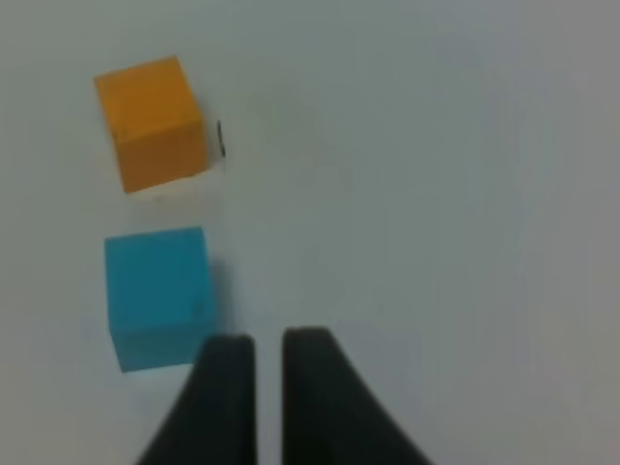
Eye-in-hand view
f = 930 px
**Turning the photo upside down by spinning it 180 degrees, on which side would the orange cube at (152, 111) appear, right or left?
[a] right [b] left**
a

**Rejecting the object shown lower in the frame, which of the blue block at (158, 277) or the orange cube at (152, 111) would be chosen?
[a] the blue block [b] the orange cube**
b

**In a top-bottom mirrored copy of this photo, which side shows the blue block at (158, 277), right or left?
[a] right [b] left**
b

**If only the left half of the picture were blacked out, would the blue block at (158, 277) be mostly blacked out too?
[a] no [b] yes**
b

